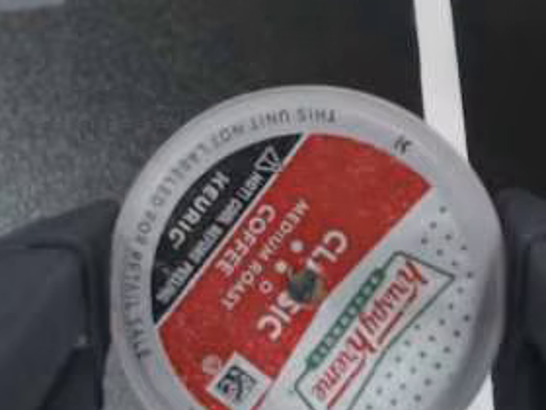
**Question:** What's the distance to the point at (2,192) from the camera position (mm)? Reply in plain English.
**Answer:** The camera sees the point at (2,192) at a depth of 311 millimetres.

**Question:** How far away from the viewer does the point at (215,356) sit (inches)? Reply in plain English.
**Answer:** Looking through the camera, the point at (215,356) is about 5 inches away.

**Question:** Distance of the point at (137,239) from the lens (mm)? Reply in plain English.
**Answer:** The point at (137,239) sits 119 millimetres from the camera.

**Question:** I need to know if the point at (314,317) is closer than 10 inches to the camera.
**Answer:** Yes

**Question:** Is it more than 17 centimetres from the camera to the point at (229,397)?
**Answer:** No

